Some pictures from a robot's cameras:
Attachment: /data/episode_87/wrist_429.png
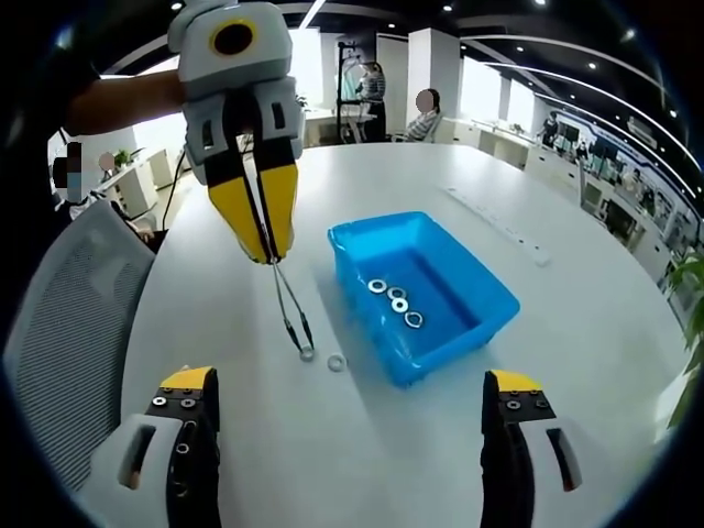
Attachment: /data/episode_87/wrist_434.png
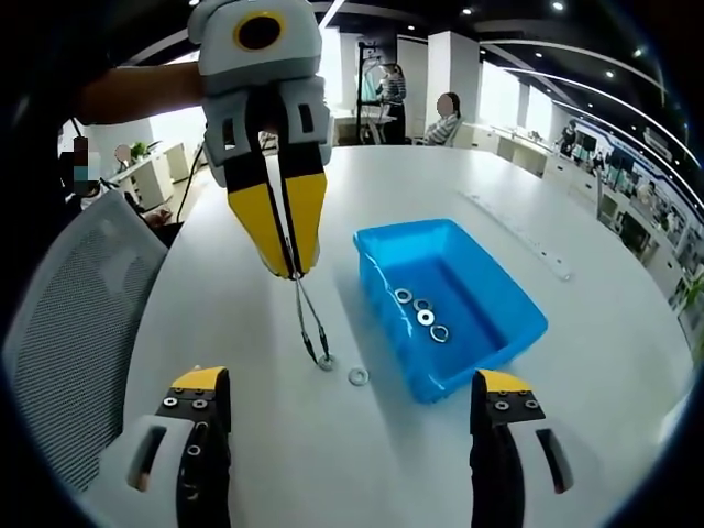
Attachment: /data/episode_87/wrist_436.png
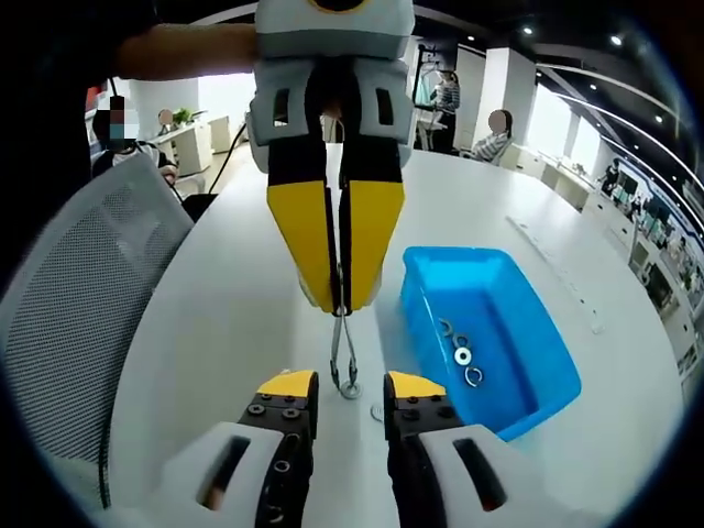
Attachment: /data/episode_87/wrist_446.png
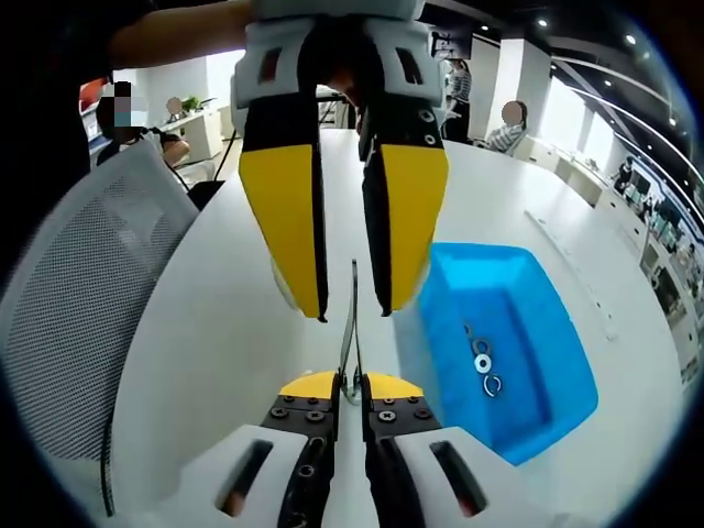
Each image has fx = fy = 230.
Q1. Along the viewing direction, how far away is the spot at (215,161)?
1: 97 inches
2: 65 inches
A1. 1

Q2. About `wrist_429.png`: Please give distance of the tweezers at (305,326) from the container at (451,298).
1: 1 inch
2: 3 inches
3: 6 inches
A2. 3

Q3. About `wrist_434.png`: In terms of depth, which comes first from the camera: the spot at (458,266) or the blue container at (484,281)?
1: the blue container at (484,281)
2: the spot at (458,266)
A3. 1

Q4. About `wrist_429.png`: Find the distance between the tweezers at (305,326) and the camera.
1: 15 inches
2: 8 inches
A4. 2

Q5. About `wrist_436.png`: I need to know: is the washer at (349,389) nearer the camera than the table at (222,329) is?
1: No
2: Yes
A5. 2

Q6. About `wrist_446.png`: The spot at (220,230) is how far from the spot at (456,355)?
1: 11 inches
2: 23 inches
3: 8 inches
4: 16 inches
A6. 1

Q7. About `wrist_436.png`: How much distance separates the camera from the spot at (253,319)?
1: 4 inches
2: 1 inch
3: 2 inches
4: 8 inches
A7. 4

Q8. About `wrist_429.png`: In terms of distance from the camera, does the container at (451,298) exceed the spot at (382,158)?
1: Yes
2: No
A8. 2

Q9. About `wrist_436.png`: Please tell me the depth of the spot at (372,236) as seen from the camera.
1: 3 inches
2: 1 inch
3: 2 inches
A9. 1

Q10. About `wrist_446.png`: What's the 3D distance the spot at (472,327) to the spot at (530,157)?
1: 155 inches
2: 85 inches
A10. 1

